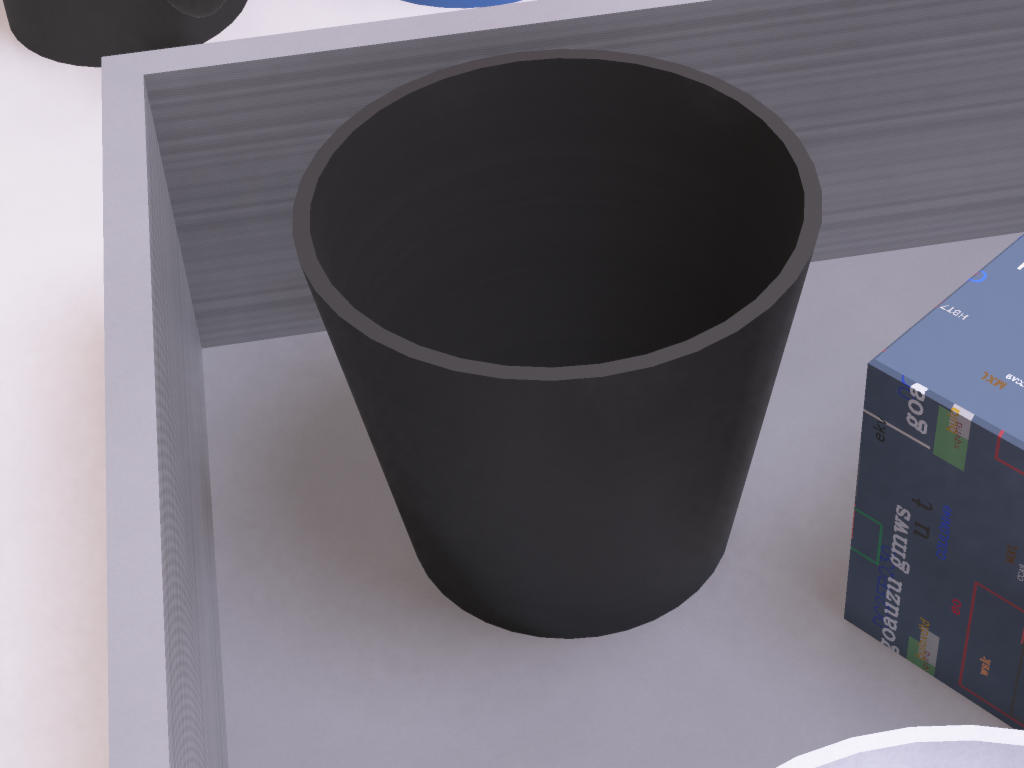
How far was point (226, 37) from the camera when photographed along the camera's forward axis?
0.535 metres

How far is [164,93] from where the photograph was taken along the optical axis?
0.395 meters

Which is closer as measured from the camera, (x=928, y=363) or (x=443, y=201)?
(x=928, y=363)

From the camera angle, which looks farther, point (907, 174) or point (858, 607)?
point (907, 174)

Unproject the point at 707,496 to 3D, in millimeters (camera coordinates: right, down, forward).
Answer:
(34, 20, 355)

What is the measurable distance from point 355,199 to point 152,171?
0.042 meters

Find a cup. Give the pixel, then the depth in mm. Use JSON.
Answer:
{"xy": [562, 271], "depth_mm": 401}

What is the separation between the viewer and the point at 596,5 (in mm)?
401

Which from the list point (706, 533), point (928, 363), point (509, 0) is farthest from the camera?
point (509, 0)

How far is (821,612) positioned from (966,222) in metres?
0.116

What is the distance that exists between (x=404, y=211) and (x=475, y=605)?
2.96 inches

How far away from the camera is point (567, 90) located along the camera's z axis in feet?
1.244

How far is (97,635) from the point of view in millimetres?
387

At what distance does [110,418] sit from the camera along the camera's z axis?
1.055ft

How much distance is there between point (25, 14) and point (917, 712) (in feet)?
0.991

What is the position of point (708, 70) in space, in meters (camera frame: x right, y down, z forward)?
(0.040, -0.064, 0.412)

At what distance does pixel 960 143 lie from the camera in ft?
1.427

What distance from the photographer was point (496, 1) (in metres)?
0.538
